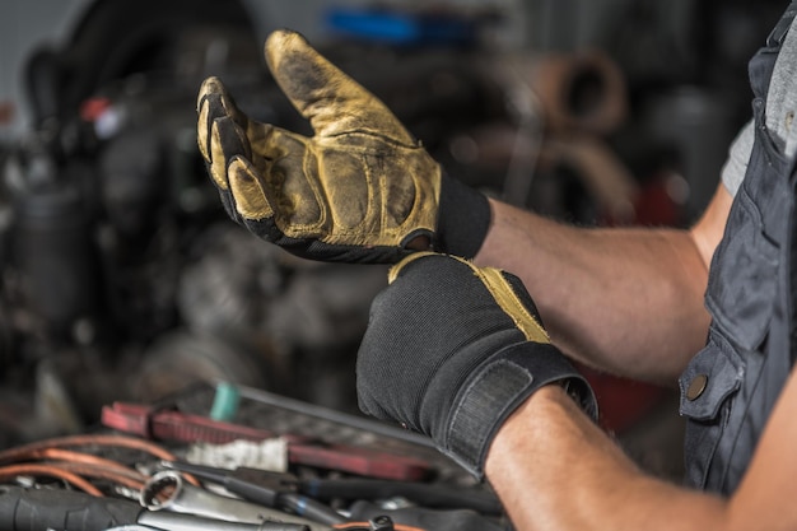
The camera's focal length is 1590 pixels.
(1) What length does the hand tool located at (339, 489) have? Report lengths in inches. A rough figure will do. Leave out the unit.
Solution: 9
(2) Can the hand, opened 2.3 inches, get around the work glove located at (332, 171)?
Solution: no
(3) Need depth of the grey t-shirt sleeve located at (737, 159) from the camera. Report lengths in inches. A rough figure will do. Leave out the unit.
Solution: 42
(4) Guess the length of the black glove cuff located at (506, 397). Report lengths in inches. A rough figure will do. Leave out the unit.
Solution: 3
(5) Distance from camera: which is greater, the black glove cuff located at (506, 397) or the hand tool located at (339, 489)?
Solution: hand tool
